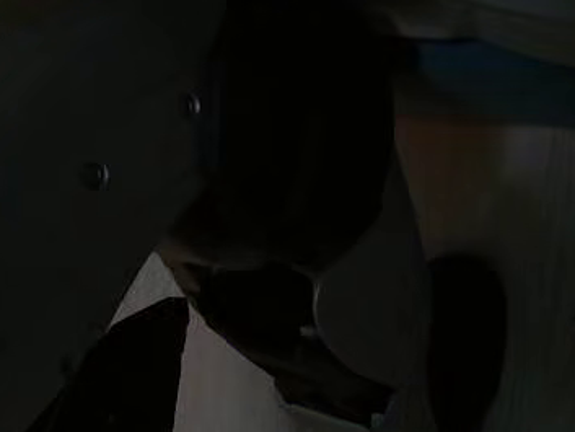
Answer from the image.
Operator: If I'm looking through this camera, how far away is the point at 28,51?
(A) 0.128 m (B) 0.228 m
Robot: (A)
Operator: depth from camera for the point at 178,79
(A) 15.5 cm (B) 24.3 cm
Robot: (A)
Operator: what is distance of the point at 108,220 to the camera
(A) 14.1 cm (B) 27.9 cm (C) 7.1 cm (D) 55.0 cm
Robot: (A)
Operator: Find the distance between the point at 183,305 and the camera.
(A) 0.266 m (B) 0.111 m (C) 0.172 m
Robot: (B)
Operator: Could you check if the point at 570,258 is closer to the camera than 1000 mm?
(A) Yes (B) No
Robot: (A)
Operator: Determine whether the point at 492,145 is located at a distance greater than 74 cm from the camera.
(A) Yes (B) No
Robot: (B)
